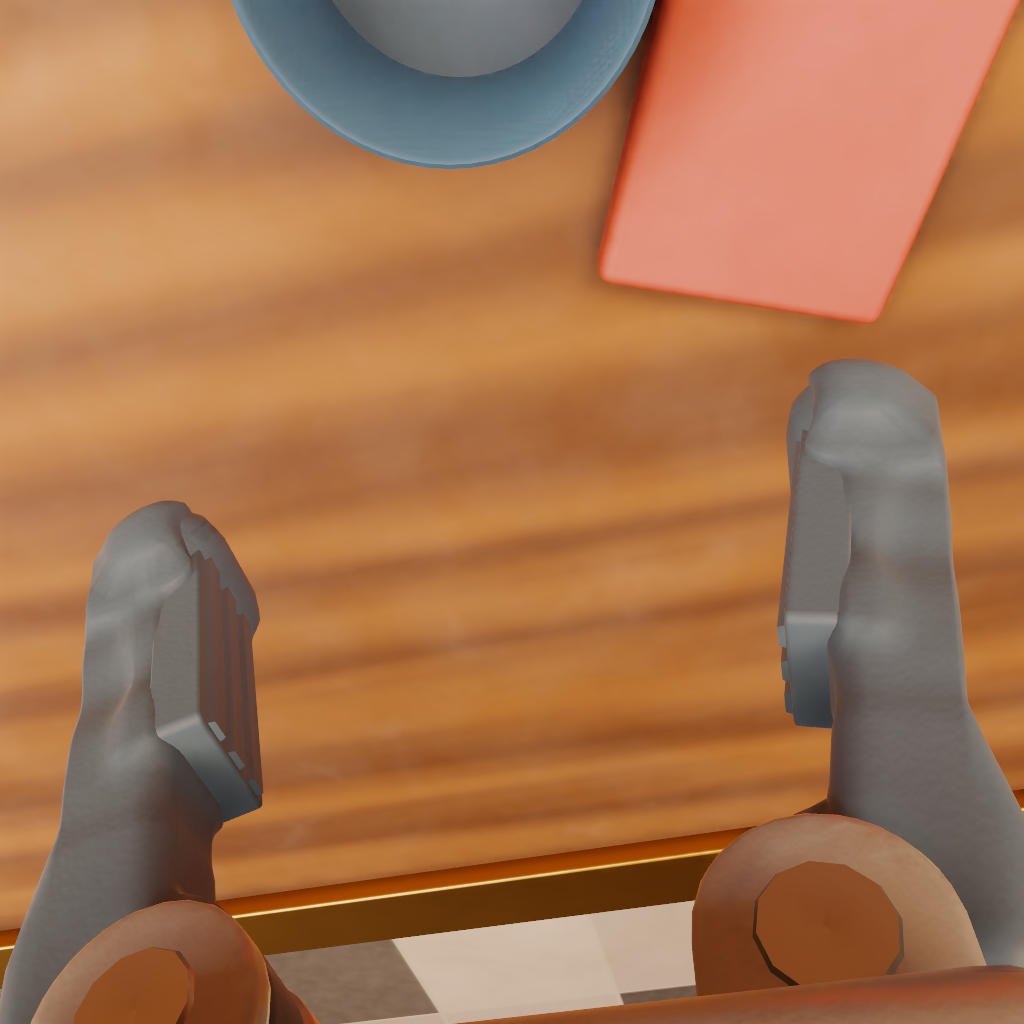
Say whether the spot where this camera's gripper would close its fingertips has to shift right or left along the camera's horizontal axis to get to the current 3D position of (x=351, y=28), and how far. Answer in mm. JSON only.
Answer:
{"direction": "left", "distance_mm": 36}

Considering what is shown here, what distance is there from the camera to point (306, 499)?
30.8 centimetres

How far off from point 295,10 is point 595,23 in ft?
0.20

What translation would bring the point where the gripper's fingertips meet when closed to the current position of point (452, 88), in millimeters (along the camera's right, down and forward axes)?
(-13, -96, 91)

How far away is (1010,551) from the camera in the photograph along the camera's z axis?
0.32 m

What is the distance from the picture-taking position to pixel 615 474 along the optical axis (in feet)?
0.99

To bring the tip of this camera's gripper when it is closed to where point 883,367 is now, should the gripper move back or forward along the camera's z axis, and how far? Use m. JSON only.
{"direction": "back", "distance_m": 0.020}

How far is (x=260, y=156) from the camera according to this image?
0.24 meters

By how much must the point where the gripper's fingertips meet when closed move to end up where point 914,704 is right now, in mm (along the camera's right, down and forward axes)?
(34, 17, -48)

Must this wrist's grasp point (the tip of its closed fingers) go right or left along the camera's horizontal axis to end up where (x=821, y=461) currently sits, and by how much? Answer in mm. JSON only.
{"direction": "right", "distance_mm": 34}

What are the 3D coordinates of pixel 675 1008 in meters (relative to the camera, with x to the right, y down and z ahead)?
(0.008, 0.025, 0.047)

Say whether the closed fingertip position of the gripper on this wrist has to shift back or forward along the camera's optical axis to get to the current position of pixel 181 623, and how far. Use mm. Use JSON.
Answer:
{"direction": "back", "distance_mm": 18}

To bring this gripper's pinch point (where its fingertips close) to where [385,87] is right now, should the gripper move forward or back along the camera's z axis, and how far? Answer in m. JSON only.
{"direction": "forward", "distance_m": 0.082}

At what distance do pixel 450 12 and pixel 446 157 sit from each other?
0.05 meters

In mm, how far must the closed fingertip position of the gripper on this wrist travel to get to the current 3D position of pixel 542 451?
174

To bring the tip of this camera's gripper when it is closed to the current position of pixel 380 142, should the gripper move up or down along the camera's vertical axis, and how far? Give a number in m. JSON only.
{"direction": "up", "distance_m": 0.072}

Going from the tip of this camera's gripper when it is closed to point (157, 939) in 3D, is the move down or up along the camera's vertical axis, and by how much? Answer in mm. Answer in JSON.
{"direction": "down", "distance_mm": 35}

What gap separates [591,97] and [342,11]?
0.235 ft

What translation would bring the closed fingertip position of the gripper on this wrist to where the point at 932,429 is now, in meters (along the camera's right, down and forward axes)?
(0.046, -0.007, -0.025)

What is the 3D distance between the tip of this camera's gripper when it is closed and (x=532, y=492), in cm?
18.3
